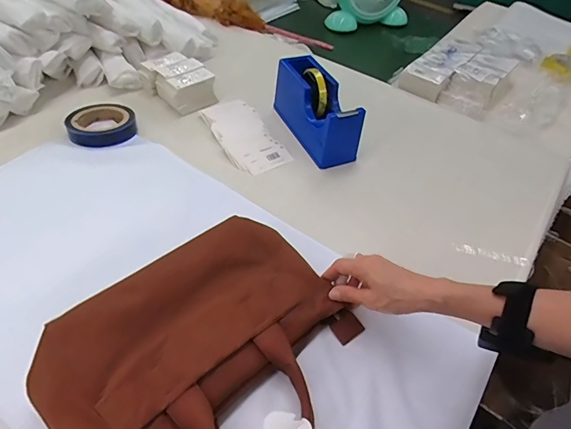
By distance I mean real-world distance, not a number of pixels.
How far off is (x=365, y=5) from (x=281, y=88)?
569mm

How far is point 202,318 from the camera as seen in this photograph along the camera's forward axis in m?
0.43

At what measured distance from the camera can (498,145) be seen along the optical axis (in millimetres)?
856

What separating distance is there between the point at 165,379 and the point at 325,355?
18.3cm

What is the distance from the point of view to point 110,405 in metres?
0.37

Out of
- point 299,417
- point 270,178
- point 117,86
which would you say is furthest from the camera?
point 117,86

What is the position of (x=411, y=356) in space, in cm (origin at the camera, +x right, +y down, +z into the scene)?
(14.4, 16.2, 46.7)

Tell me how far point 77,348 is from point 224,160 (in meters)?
0.40

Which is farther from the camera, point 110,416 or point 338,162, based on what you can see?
point 338,162

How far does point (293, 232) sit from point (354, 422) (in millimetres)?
268

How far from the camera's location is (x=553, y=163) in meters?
0.85

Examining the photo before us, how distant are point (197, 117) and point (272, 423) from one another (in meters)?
0.57

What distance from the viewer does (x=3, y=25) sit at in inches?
27.05

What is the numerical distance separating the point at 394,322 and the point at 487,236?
0.59 metres

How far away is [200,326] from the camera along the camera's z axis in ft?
1.40

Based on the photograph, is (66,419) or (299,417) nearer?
(66,419)

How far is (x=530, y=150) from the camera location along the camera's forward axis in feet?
2.78

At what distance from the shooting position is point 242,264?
0.48 metres

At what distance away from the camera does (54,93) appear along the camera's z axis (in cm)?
77.3

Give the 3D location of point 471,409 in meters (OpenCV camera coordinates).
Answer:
(0.195, 0.204, 0.428)

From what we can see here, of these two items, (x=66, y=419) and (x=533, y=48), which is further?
(x=533, y=48)

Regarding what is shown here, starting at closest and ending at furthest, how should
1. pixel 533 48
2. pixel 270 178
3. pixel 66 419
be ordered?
pixel 66 419
pixel 270 178
pixel 533 48

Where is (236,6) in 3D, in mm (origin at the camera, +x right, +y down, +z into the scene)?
(-126, -532, 1046)
